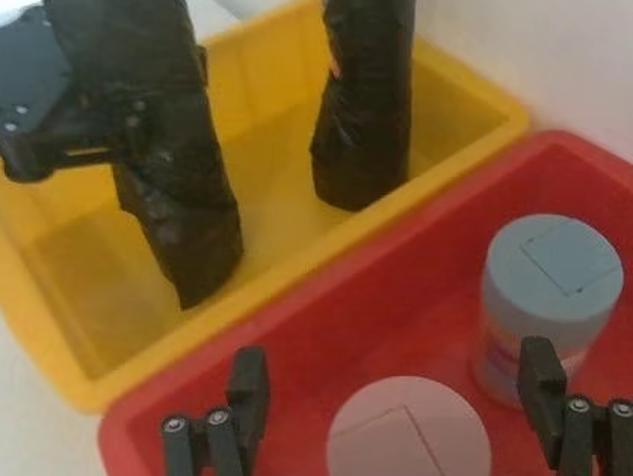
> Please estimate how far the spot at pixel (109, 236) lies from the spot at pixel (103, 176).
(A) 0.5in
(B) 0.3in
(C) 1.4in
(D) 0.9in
(C) 1.4in
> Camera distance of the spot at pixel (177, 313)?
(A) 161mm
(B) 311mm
(B) 311mm
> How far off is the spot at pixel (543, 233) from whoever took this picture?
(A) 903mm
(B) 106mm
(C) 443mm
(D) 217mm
(D) 217mm
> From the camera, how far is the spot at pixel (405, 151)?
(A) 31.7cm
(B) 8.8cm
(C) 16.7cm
(A) 31.7cm
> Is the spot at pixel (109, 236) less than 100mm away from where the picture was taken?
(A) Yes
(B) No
(B) No
